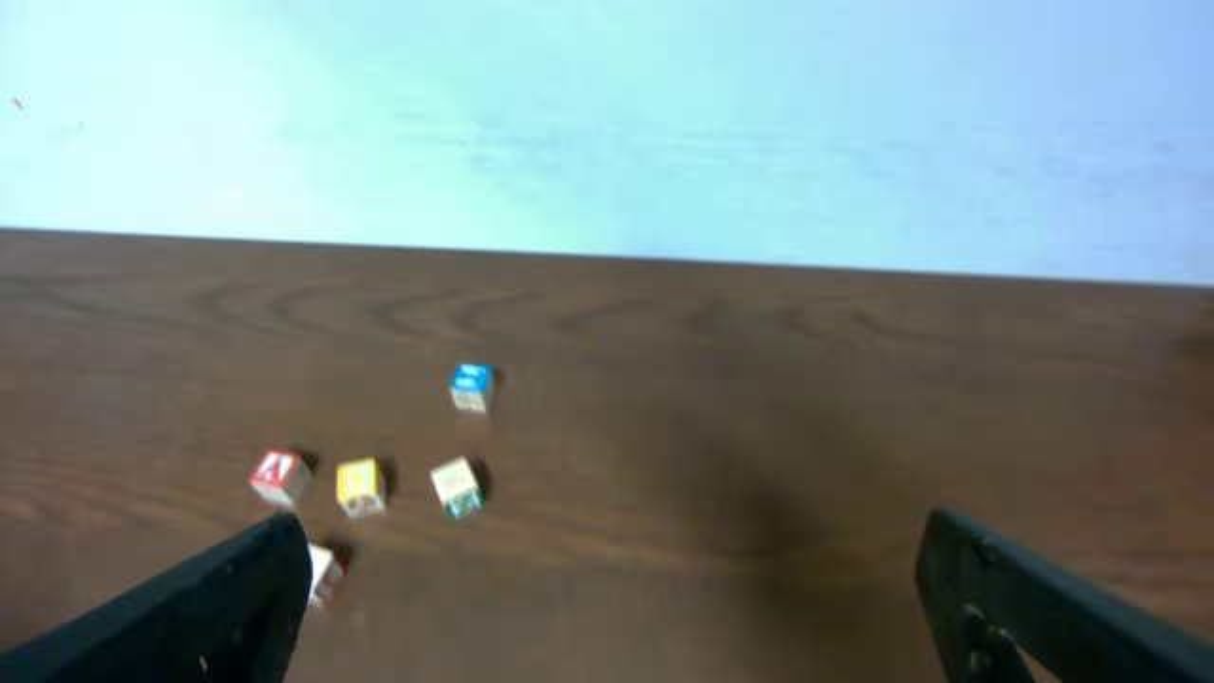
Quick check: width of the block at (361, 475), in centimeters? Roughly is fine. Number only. 4
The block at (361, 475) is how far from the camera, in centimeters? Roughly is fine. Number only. 49
